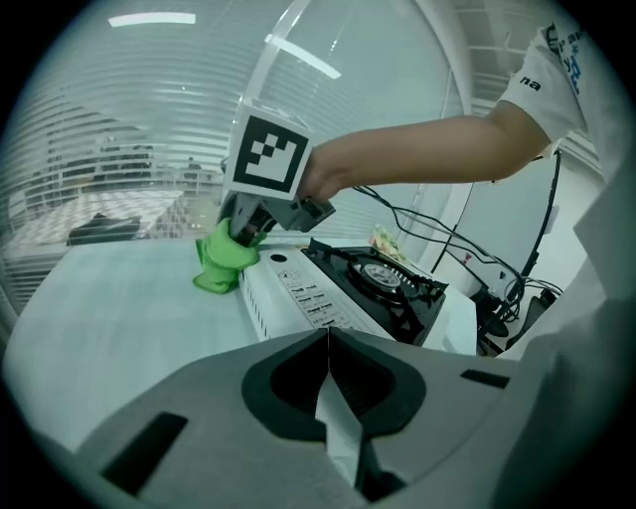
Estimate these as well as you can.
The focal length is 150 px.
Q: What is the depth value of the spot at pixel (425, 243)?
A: 169.1 cm
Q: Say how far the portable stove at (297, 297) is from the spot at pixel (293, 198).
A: 9.7 cm
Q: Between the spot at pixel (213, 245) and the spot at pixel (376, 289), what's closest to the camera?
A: the spot at pixel (213, 245)
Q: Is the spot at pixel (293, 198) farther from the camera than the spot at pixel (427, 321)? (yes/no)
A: no
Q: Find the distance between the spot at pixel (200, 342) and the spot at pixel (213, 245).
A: 12.1 cm
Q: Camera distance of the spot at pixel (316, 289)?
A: 16.6 cm
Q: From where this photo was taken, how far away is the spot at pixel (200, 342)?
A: 13.6 cm
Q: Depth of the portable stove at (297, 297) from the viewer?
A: 14.4 cm
